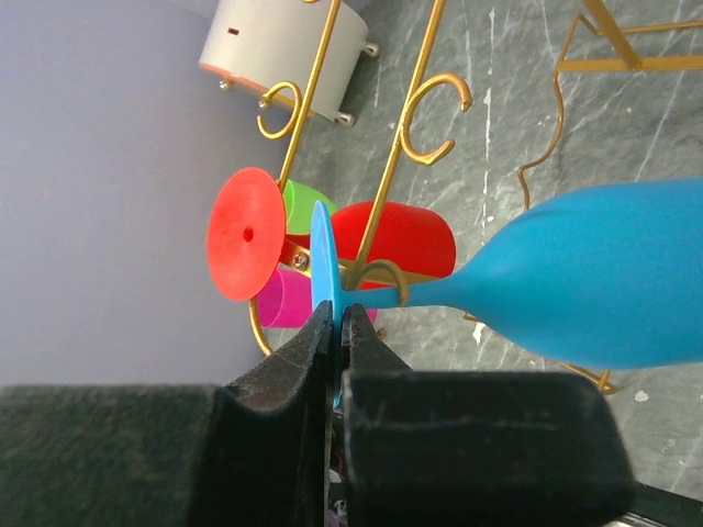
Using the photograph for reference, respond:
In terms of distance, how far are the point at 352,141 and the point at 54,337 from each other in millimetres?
591

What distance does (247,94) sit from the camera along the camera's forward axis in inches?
36.63

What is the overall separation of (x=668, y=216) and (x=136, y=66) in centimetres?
89.0

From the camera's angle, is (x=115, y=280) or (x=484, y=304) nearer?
(x=484, y=304)

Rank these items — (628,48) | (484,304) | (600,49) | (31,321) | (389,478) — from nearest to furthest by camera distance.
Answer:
(389,478)
(484,304)
(628,48)
(600,49)
(31,321)

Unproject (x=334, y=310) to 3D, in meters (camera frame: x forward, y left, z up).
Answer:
(0.139, 0.008, -0.016)

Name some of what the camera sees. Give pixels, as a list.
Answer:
- blue wine glass (593, 288)

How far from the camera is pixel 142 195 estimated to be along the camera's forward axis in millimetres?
783

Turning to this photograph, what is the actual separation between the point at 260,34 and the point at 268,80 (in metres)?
0.063

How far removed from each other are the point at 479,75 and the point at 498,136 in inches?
4.01

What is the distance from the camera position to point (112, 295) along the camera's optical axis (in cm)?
74.4

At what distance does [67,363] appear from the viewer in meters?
0.697

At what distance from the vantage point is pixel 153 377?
78.0 cm

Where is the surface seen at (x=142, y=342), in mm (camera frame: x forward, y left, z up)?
(771, 391, -147)

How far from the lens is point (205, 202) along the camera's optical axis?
0.859 meters

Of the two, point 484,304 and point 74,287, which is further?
point 74,287

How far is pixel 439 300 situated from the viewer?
0.172 m

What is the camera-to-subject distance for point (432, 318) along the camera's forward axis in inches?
22.47
